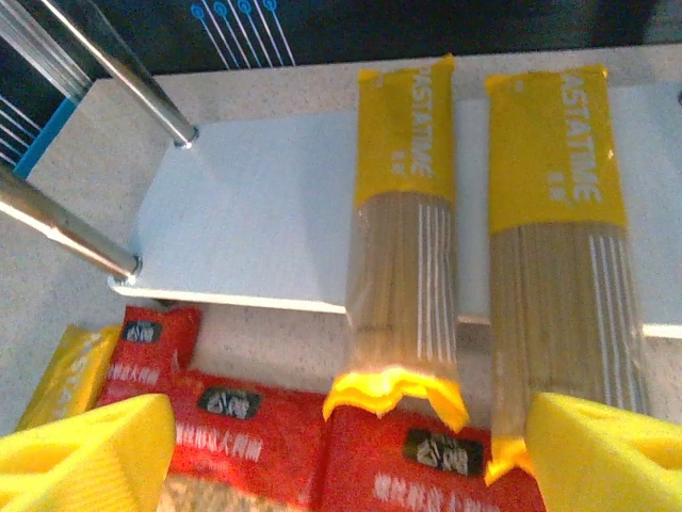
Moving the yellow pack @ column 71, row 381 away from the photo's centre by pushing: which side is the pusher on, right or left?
Right.
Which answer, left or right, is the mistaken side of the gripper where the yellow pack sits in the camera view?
Right.
